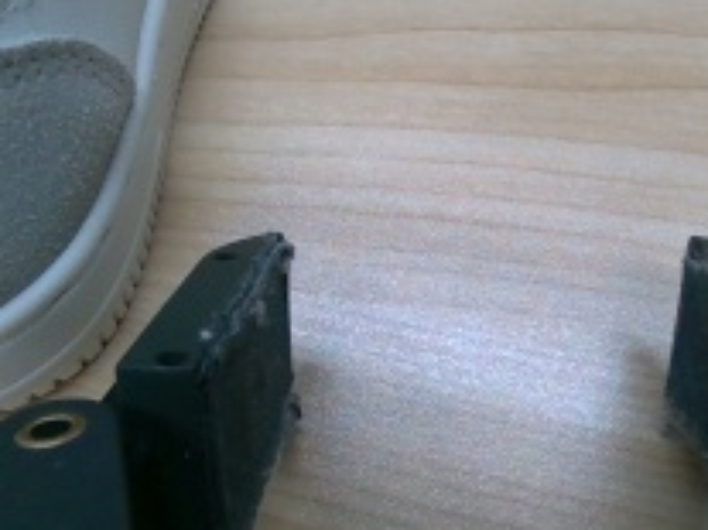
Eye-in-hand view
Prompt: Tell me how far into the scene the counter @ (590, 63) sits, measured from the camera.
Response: Roughly 13.6 cm

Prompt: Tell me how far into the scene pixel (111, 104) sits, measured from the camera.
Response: Roughly 10.1 cm

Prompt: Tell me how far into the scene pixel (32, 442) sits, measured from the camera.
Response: Roughly 6.5 cm

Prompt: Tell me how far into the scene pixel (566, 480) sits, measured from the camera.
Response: Roughly 10.0 cm

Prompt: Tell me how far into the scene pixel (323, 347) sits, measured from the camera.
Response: Roughly 11.3 cm

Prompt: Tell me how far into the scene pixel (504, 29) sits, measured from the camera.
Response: Roughly 14.2 cm

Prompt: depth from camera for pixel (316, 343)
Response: Roughly 11.3 cm

